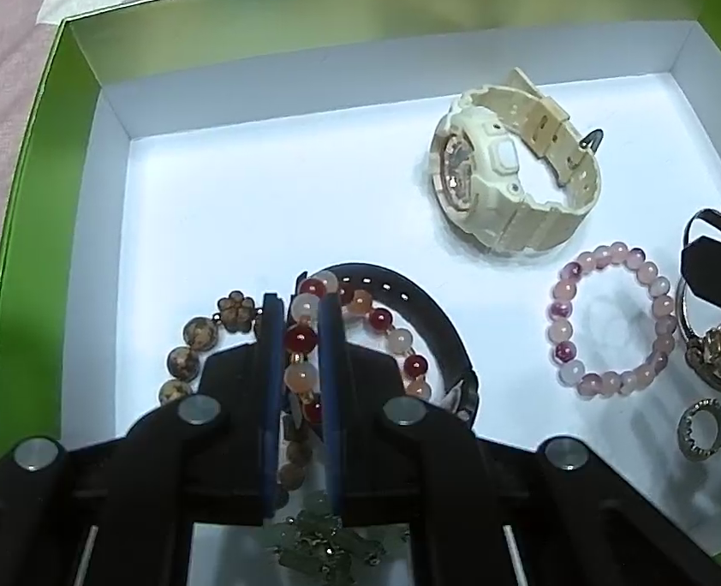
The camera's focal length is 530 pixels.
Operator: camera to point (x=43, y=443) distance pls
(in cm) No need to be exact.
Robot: 7 centimetres.
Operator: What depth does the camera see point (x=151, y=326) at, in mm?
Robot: 179 millimetres.
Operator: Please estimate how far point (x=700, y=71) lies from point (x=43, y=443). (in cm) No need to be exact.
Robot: 28 centimetres.
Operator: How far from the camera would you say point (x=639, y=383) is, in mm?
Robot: 170 millimetres.
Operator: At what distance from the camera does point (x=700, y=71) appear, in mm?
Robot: 199 millimetres.
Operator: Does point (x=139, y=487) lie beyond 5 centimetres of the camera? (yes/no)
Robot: Yes.
